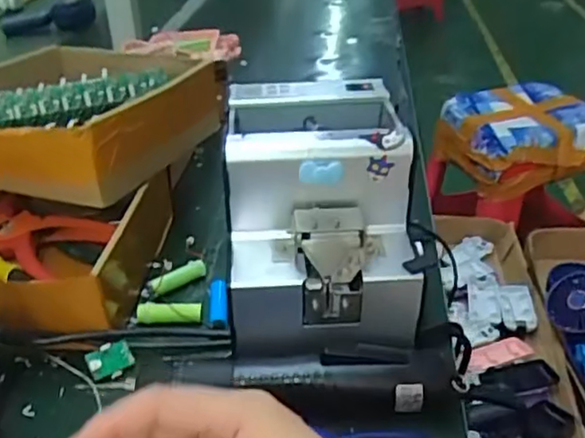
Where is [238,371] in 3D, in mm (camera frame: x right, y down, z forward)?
(-34, 97, 399)

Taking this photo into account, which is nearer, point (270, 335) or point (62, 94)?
point (270, 335)

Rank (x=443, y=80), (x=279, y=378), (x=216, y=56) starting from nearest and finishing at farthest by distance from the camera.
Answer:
(x=279, y=378)
(x=216, y=56)
(x=443, y=80)

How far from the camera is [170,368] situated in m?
0.40

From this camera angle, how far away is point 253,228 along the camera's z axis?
432 millimetres

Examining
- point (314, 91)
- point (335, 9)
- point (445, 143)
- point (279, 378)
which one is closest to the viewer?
point (279, 378)

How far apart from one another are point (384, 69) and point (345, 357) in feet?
2.38

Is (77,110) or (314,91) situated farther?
(77,110)

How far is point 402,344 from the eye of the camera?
1.377 feet

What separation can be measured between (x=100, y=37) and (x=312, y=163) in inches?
36.68

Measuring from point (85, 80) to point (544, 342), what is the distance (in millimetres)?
678

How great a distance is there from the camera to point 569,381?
798 mm

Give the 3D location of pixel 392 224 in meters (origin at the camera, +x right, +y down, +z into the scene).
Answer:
(0.068, 0.004, 0.438)

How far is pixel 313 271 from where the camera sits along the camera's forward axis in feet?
1.34

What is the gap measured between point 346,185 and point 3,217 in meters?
0.33

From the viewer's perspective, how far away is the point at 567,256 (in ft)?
3.48

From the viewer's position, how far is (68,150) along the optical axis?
0.46 meters

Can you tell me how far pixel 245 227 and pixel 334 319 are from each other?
8.6 cm

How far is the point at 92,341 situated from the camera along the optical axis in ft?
1.46

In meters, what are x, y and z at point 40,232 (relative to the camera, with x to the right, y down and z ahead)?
(-0.224, 0.012, 0.557)

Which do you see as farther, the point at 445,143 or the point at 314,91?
the point at 445,143

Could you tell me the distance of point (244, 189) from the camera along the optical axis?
0.42 metres
